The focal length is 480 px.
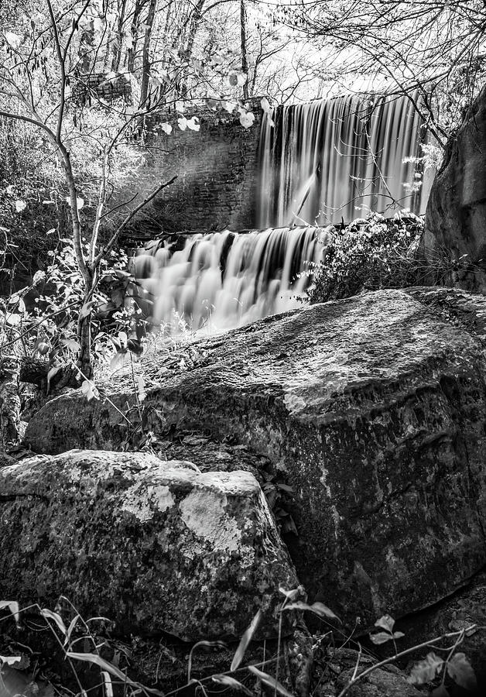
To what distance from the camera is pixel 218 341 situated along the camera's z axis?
276cm

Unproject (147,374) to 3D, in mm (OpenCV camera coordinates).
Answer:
(-502, 136, 2502)

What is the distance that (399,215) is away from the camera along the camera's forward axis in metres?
5.53

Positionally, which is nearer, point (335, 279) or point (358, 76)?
point (358, 76)

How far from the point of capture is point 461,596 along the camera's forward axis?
5.39 feet

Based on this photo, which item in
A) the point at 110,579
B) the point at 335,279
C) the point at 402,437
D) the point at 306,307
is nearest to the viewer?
the point at 110,579

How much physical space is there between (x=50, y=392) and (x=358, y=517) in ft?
8.68

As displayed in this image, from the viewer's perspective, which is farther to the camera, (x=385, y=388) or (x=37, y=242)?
(x=37, y=242)

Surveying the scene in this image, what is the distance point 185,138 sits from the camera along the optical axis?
46.2 feet

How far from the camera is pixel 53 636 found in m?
1.21

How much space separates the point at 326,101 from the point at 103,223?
6.89 meters

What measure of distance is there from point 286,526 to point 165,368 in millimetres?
1161

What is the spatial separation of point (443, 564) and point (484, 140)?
3.42m

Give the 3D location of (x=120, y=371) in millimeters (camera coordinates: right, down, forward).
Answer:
(-709, 132, 2754)

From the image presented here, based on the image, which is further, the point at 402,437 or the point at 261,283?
the point at 261,283

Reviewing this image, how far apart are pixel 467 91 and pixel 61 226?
7138mm

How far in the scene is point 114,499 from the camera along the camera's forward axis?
1.39m

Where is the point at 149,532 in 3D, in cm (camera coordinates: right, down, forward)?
(-26, 51, 132)

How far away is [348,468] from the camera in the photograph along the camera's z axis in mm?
1656

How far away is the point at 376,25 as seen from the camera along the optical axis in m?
3.15

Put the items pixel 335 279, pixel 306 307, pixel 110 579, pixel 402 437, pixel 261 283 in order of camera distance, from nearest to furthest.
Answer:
pixel 110 579
pixel 402 437
pixel 306 307
pixel 335 279
pixel 261 283

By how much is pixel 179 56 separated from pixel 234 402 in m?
1.88

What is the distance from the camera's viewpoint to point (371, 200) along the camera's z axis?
1146 cm
